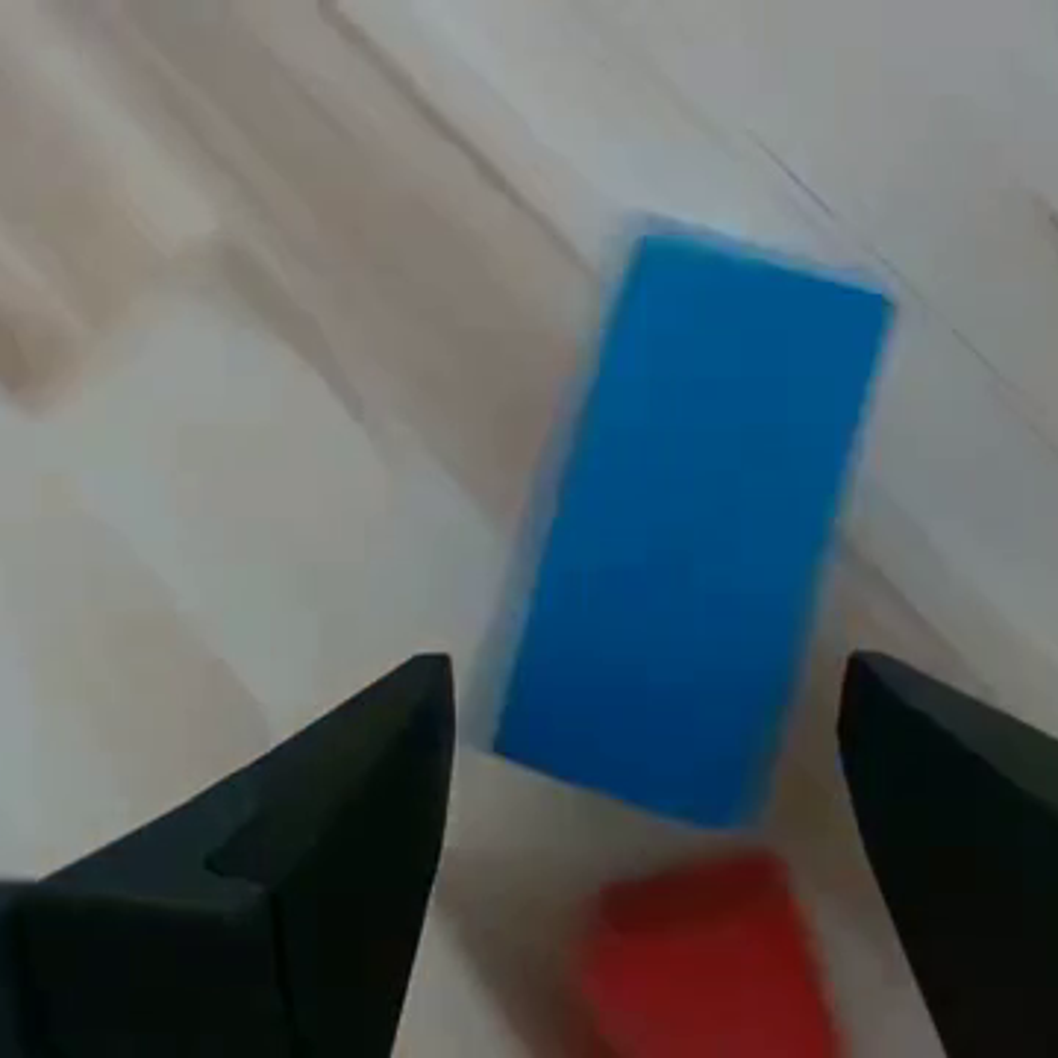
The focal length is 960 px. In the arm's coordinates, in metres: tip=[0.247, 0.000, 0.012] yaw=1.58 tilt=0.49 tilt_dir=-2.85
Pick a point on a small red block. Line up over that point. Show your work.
Small red block: at (706, 941)
Where the gripper would land: (665, 701)
Offset right in the image ≈ 0.005 m
Offset up in the image ≈ -0.026 m
Image right, in the arm's axes = (cos(yaw), sin(yaw)) = (cos(1.58), sin(1.58)) = (-0.009, 1.000)
Image up, in the arm's axes = (-sin(yaw), cos(yaw)) = (-1.000, -0.009)
Move = offset right * image right + offset up * image up = 0.005 * (-0.009, 1.000) + (-0.026) * (-1.000, -0.009) = (0.026, 0.005) m
New position = tip + move = (0.247, 0.000) + (0.026, 0.005) = (0.273, 0.005) m
Length of the move = sqrt(0.026^2 + 0.005^2) = 0.026 m
Already lined up (within 0.02 m)? 0.026 >= 0.02, so no
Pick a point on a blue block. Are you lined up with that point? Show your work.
Blue block: at (697, 565)
Where the gripper would land: (665, 701)
Offset right in the image ≈ 0.004 m
Offset up in the image ≈ 0.015 m
Image right, in the arm's axes = (cos(yaw), sin(yaw)) = (cos(1.58), sin(1.58)) = (-0.009, 1.000)
Image up, in the arm's axes = (-sin(yaw), cos(yaw)) = (-1.000, -0.009)
Move = offset right * image right + offset up * image up = 0.004 * (-0.009, 1.000) + 0.015 * (-1.000, -0.009) = (-0.015, 0.004) m
New position = tip + move = (0.247, 0.000) + (-0.015, 0.004) = (0.232, 0.004) m
Length of the move = sqrt((-0.015)^2 + 0.004^2) = 0.016 m
Lined up (within 0.02 m)? 0.016 < 0.02, so yes
